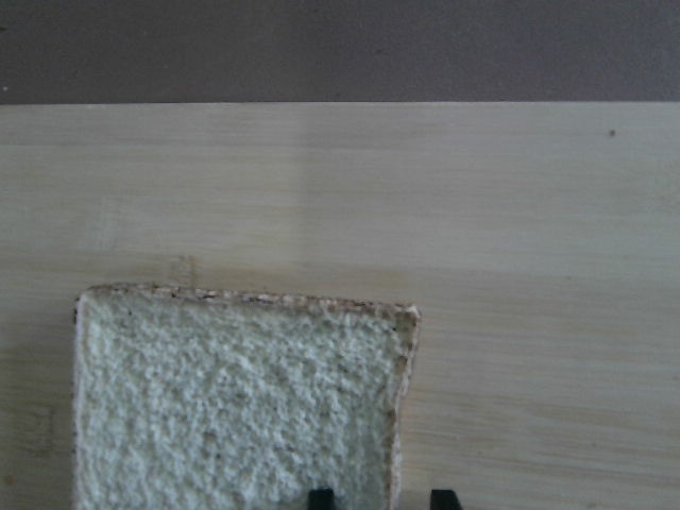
Operator: Checking: how far is the point at [165, 324] from my camera right now? No need to be exact.
Robot: Around 16 centimetres.
Operator: How far off is the point at [430, 294] from whoever took this picture? No need to be exact.
Robot: Around 16 centimetres.
Operator: Give me the range from the camera to the point at [12, 213]. No need to be exact.
Robot: Around 18 centimetres.
Operator: how far the point at [419, 199] from the point at [65, 342]
No need to be exact.
Robot: Around 13 centimetres.
Operator: Give me the range from the camera to the point at [419, 199]. No need to be exact.
Robot: Around 16 centimetres.
Operator: Looking at this photo, what's the depth of the point at [92, 311]? No need to be exact.
Robot: Around 16 centimetres.
Operator: I want to know how far the point at [479, 153] is from the camera. No need to be exact.
Robot: Around 16 centimetres.
